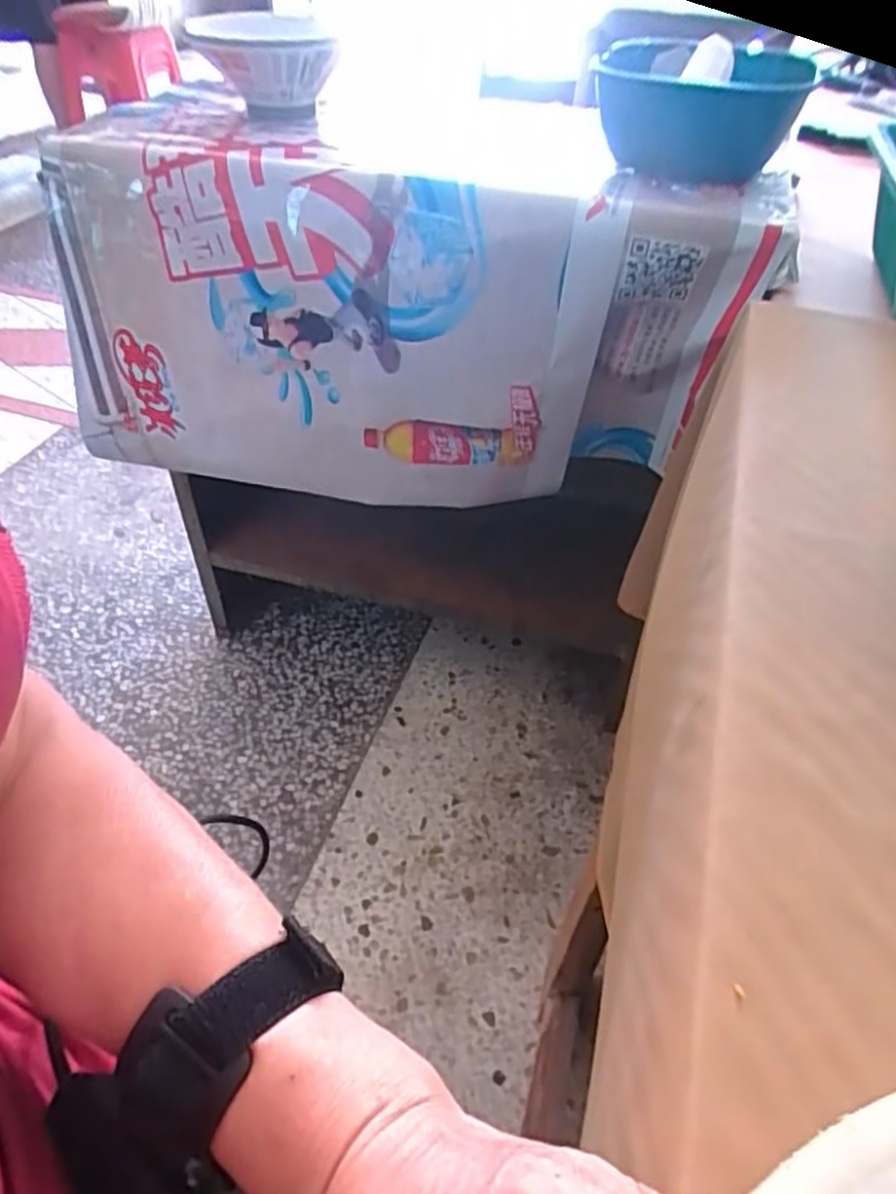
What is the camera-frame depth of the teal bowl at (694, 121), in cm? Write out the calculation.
Edges: (595, 64), (817, 83)
Actual span across the view ≈ 23.0 cm
Span in pixels = √((817 - 595)² + (83 - 64)²) = 223 px
Focal length ≈ 740 px
Distance = focal length × actual span / span in pixels = 740 × 23.0 / 223 = 76.3 cm
